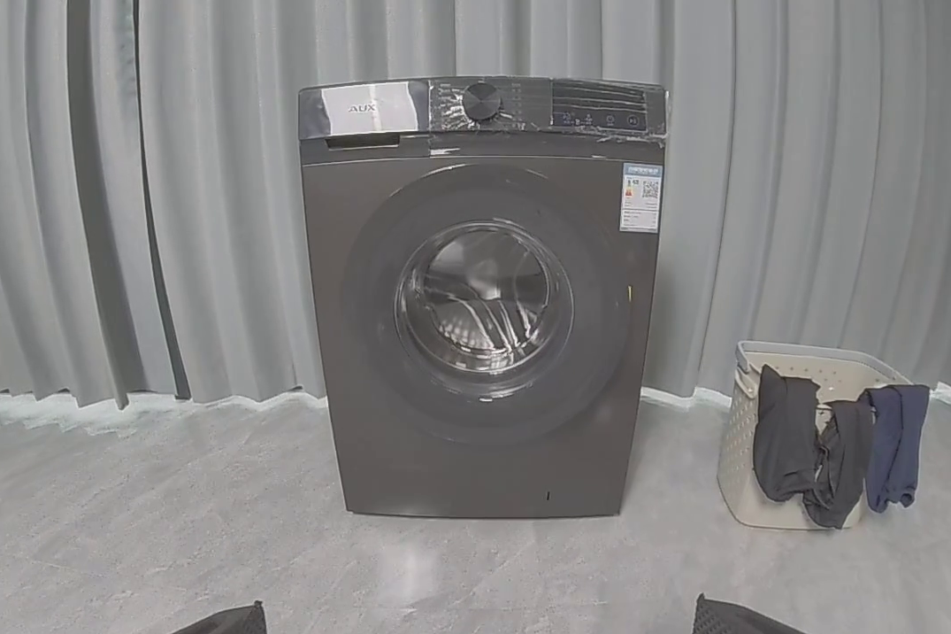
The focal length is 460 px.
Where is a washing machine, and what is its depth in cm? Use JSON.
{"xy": [479, 217], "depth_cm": 68.1}
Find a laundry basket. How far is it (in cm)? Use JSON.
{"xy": [839, 373], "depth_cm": 92.7}
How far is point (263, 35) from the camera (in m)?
1.031
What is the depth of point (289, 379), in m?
1.500
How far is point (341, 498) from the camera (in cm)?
102.4
